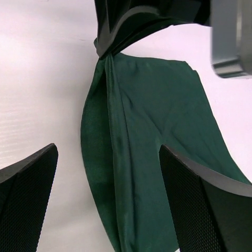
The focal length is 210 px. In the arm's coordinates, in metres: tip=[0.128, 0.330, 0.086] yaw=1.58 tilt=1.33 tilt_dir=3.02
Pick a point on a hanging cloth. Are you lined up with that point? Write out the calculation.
Hanging cloth: at (141, 158)
Going straight down, the gripper lands at: (106, 150)
Error right in the image ≈ 0.081 m
Error up in the image ≈ 0.022 m, ignoring height (the point only appears below the landing spot because of the viewpoint)
Image right, in the arm's axes = (cos(yaw), sin(yaw)) = (cos(1.58), sin(1.58)) = (-0.009, 1.000)
Image up, in the arm's axes = (-sin(yaw), cos(yaw)) = (-1.000, -0.009)
Move = error right × image right + error up × image up = 0.081 × (-0.009, 1.000) + 0.022 × (-1.000, -0.009) = (-0.023, 0.081) m
Target = tip + move = (0.128, 0.330) + (-0.023, 0.081) = (0.105, 0.411) m
Distance to move = √((-0.023)² + 0.081²) = 0.084 m
Lined up (within 0.02 m)? 0.084 ≥ 0.02, so no
